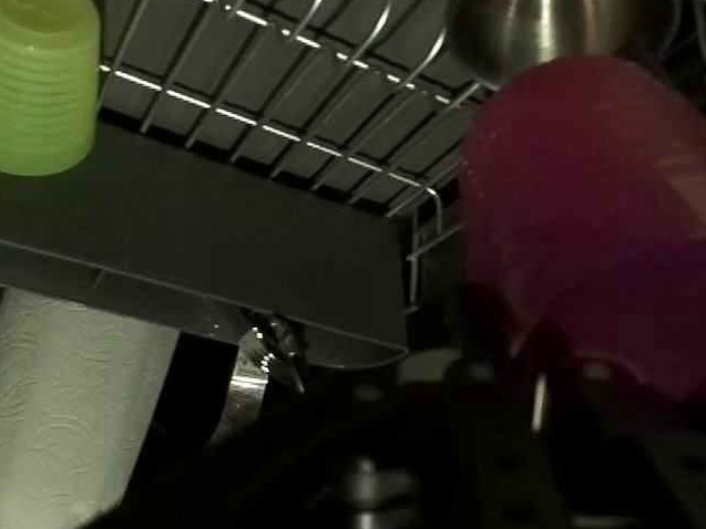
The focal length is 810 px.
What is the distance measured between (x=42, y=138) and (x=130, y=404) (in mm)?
273

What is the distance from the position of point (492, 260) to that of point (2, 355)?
1.722 feet

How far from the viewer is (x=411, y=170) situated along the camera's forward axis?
0.55 meters

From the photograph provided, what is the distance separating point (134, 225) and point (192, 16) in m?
0.13

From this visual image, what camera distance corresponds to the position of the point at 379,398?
12.0cm

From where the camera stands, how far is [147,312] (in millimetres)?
504

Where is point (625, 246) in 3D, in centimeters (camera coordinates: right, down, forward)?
(4.7, -0.3, 14.2)

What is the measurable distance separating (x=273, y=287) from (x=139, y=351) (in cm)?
17.7

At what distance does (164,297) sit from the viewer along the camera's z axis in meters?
0.50

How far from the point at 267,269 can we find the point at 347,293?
57 millimetres

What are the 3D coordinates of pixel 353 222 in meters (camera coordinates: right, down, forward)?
(0.000, -0.029, 0.568)

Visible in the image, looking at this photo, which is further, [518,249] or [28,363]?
[28,363]

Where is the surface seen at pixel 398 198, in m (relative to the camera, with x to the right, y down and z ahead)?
(0.032, -0.047, 0.573)

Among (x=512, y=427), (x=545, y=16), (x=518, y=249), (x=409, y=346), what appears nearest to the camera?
(x=512, y=427)

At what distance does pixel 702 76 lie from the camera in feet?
1.26

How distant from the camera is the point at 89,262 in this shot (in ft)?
1.47

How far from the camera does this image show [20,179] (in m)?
0.45

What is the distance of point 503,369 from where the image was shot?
0.13 meters

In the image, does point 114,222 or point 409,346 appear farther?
point 409,346

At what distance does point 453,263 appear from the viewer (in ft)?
1.77

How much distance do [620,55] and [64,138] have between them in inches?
10.88

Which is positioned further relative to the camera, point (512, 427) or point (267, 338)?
point (267, 338)

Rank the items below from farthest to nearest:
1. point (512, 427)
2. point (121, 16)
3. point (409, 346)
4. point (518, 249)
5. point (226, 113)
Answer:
point (409, 346) > point (226, 113) > point (121, 16) > point (518, 249) > point (512, 427)
